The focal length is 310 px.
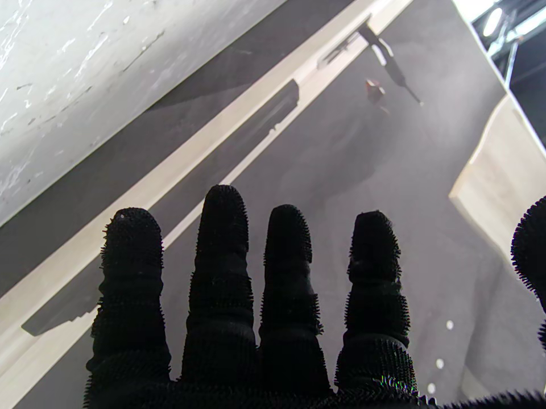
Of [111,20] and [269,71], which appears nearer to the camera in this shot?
[111,20]

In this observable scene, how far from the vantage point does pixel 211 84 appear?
571 millimetres

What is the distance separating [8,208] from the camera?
0.382 metres

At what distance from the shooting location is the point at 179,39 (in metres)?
0.412

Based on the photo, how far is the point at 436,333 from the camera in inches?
27.06

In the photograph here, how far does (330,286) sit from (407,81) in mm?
567

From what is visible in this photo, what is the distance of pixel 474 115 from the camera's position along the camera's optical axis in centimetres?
88.7

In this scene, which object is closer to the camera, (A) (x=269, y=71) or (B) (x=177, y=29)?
(B) (x=177, y=29)

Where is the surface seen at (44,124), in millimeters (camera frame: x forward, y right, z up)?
(322, -230, 80)

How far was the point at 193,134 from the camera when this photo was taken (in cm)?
54.0

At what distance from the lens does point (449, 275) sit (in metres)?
0.739

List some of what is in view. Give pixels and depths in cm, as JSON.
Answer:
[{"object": "marble table", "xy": [12, 102], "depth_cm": 26.4}, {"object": "pale shelf", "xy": [201, 154], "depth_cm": 53.9}, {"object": "leaning wooden board", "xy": [501, 182], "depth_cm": 89.3}]

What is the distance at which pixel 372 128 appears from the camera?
72.0 centimetres

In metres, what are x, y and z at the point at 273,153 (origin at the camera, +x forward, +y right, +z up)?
(0.601, 0.002, 0.098)

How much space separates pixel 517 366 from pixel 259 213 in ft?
2.695

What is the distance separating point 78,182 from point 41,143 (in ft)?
0.362

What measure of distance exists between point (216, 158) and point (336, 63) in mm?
381

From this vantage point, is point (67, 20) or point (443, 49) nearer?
point (67, 20)
